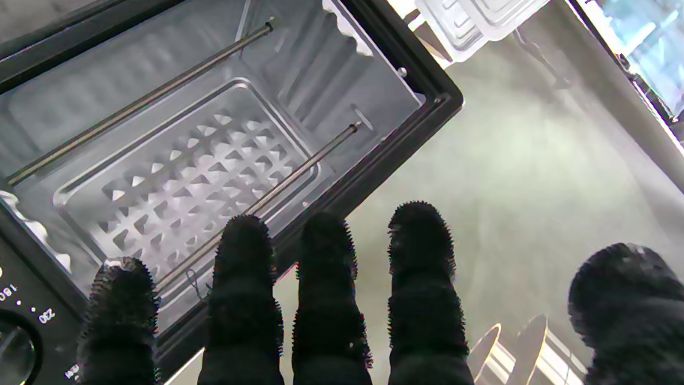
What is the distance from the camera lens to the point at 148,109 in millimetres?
374

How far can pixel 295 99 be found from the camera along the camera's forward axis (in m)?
0.40

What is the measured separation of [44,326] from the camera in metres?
0.17

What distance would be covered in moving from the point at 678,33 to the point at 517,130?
232.1 centimetres

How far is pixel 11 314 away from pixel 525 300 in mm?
852

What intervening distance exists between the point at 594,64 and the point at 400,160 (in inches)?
51.89

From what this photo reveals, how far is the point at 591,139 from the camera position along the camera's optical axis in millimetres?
1115

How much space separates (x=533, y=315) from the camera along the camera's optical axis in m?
0.82

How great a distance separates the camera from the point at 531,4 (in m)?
0.38

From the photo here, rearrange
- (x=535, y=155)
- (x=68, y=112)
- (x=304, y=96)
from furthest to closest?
(x=535, y=155) > (x=304, y=96) > (x=68, y=112)

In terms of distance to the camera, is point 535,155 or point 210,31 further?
point 535,155

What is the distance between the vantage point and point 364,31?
0.29 meters

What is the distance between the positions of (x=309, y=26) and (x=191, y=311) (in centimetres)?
23.2

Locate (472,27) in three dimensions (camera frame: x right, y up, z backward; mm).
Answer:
(126, 159, -405)

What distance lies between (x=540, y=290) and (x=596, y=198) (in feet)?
1.14

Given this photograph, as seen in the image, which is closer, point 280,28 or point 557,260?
point 280,28

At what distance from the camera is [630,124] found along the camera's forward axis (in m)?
1.27

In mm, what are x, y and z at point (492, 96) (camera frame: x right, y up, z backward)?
(346, 221, -968)

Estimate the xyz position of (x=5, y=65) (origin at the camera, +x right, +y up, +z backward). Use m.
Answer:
(-0.159, 0.060, -0.187)

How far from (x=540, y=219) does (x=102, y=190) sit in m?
0.88

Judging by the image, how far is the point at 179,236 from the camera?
0.38 meters

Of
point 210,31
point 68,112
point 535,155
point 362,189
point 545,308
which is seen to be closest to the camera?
point 362,189

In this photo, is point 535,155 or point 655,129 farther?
point 655,129
